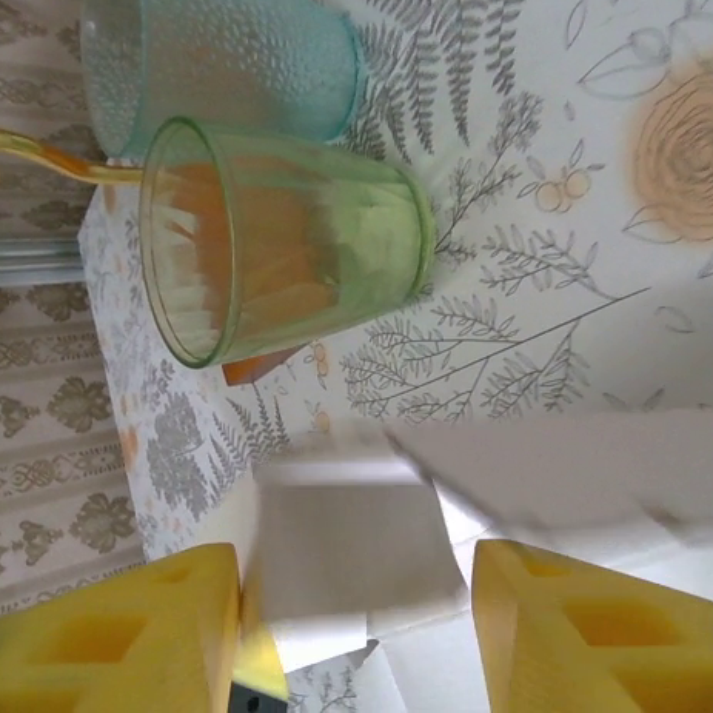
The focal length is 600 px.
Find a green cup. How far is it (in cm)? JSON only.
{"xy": [281, 242], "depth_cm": 18.1}
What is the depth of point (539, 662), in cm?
6.5
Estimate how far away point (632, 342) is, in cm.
17.4
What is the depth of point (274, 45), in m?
0.22
